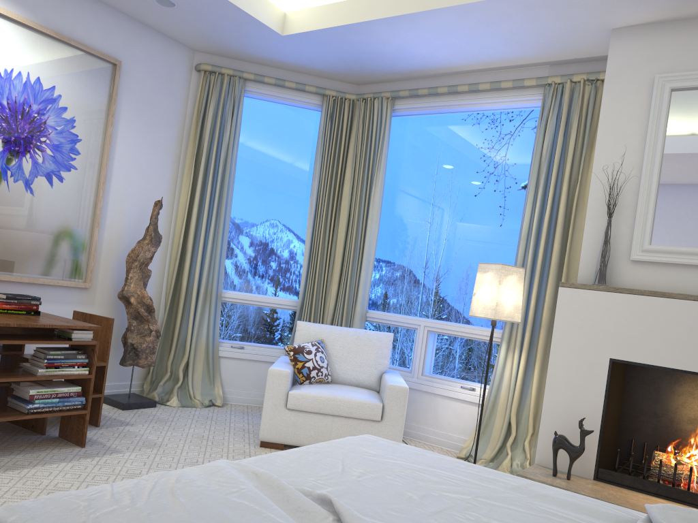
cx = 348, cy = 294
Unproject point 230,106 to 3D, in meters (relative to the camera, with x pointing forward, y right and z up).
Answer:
(4.34, -0.86, 1.35)

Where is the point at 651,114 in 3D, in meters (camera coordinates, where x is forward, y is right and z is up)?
(3.03, 1.52, 0.90)

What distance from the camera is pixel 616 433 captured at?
3330 millimetres

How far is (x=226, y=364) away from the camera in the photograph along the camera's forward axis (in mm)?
4446

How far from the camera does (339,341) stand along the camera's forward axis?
381 cm

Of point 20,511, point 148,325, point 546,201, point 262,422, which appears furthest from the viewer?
point 148,325

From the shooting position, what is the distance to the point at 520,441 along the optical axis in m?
3.59

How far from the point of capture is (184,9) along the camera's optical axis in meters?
3.67

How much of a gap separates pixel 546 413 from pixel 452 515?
214 cm

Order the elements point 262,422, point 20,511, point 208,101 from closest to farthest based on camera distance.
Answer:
point 20,511, point 262,422, point 208,101

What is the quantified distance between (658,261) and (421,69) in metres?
2.06

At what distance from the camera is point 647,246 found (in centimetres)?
298

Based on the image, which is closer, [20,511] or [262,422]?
[20,511]

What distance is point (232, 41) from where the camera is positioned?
4.06m

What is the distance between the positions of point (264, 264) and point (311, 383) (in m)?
1.30

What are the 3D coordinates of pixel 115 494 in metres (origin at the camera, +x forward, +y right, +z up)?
(1.02, -0.40, -0.34)

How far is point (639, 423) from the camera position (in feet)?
10.8

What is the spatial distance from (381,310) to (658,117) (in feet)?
7.09

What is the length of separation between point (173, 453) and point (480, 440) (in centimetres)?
184

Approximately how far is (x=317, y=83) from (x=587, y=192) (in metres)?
2.15

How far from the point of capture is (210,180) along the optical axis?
169 inches

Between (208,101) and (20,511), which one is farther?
(208,101)
